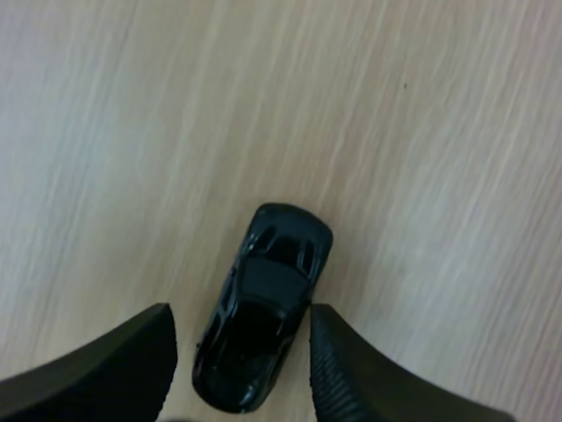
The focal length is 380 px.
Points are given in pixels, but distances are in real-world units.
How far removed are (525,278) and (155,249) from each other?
13.2 cm

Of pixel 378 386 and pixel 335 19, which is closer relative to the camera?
pixel 378 386

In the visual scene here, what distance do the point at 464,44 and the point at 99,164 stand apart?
0.440 ft

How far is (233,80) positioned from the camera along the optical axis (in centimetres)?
13.0

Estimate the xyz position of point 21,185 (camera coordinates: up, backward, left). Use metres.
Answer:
(0.009, -0.134, 0.093)

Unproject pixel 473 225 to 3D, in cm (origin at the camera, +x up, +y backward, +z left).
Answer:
(-0.5, -13.1, -6.8)

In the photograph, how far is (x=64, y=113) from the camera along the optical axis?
0.13 metres

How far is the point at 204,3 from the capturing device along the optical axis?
0.13 m

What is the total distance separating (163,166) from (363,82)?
75mm

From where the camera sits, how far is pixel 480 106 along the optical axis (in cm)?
12.9

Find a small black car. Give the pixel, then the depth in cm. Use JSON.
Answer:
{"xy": [263, 309], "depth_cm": 12.0}

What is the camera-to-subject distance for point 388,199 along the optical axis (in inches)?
5.16

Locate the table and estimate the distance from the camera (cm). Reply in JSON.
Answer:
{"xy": [408, 126], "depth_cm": 13.0}

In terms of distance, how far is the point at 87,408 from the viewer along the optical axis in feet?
0.26

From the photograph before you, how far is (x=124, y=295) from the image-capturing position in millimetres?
135

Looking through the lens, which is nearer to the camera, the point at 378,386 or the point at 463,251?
the point at 378,386

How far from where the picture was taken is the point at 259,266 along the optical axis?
12.1 cm

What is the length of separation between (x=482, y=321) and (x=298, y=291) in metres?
0.07
